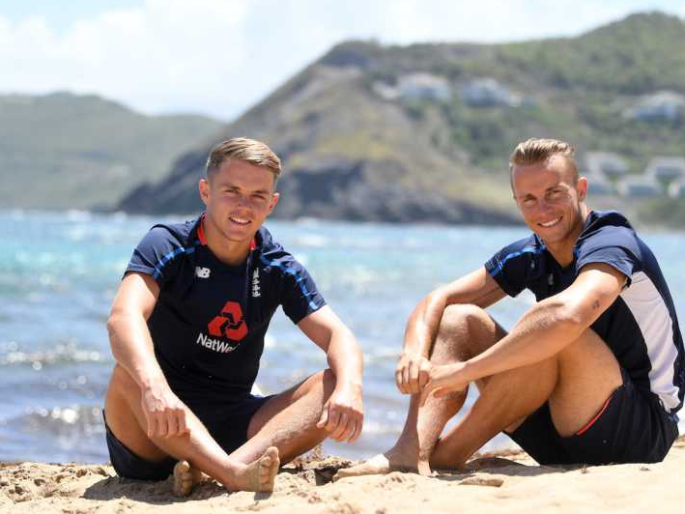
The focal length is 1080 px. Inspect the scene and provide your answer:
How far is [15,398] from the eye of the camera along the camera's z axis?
32.4 ft

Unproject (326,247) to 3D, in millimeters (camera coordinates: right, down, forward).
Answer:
(-834, -468, 55390)

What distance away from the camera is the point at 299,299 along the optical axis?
4.95m

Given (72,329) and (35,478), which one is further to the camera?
(72,329)

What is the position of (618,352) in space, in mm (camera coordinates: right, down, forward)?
(1161, 400, 4512)

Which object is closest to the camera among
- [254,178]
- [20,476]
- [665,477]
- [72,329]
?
[665,477]

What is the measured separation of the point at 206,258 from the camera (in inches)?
189

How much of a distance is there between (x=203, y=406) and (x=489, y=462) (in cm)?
136

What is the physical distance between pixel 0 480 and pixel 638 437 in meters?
3.12

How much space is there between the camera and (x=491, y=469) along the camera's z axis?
4.79 metres

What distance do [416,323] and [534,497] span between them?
3.65 ft

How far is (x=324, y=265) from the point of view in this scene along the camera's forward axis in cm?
3790

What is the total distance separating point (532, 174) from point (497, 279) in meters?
0.64

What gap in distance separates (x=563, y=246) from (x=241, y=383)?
160 centimetres

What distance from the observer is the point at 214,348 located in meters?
4.87

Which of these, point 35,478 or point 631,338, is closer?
point 631,338

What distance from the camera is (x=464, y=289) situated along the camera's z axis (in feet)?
16.6

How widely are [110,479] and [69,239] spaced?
56.6 meters

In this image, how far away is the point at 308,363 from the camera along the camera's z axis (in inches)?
486

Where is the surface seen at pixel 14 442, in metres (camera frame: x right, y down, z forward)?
(-2.39, 1.35, 8.00)

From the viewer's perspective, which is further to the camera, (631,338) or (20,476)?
(20,476)

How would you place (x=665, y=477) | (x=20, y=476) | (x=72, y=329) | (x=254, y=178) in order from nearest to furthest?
(x=665, y=477) < (x=254, y=178) < (x=20, y=476) < (x=72, y=329)

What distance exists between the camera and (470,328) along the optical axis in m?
4.79
